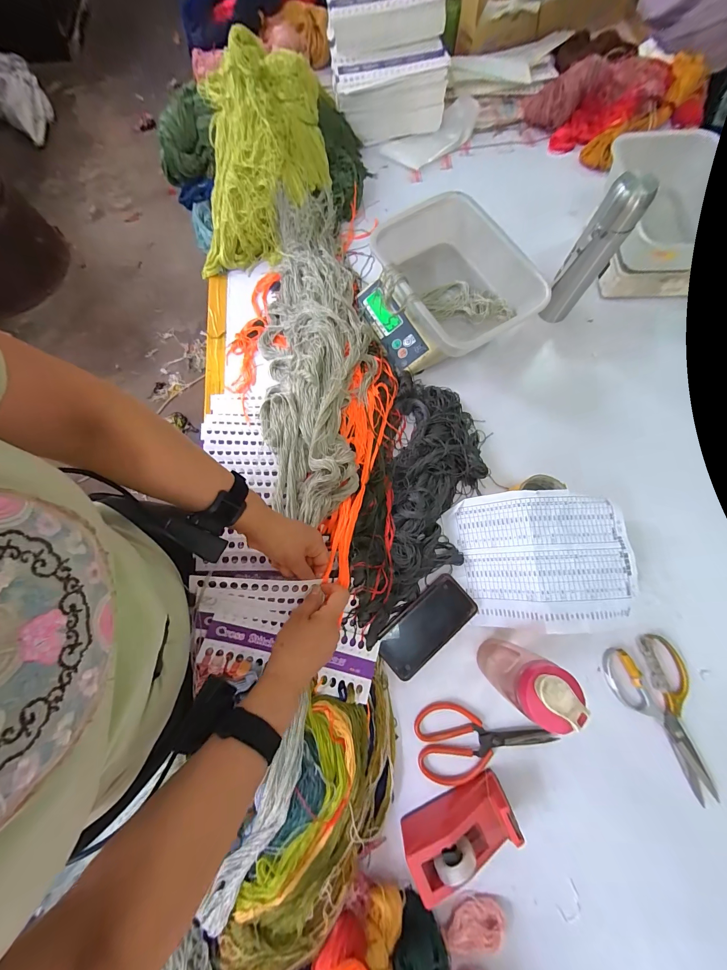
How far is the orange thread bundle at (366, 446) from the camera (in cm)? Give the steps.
Edge pixels: (382, 356), (324, 582)
Actual size across the view ≈ 39.7 cm
Size in pixels = √((382 − 324)² + (582 − 356)²) = 233 px
Focal length ≈ 330 px
Depth = focal length × actual size ÷ size in pixels = 330 × 39.7 ÷ 233 = 56.2 cm
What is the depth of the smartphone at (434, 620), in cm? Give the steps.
Edge pixels: (387, 665), (463, 589)
Actual size across the view ≈ 17.2 cm
Size in pixels = √((463 − 387)² + (665 − 589)²) = 107 px
Depth = focal length × actual size ÷ size in pixels = 330 × 17.2 ÷ 107 = 53.0 cm
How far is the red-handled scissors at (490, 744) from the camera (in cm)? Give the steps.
Edge pixels: (430, 703), (556, 741)
Actual size across the view ≈ 19.6 cm
Size in pixels = √((556 − 430)² + (741 − 703)²) = 132 px
Depth = focal length × actual size ÷ size in pixels = 330 × 19.6 ÷ 132 = 49.0 cm
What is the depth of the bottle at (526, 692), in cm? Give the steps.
Edge pixels: (483, 642), (583, 727)
Actual size across the view ≈ 17.2 cm
Size in pixels = √((583 − 483)² + (727 − 642)²) = 131 px
Depth = focal length × actual size ÷ size in pixels = 330 × 17.2 ÷ 131 = 43.3 cm
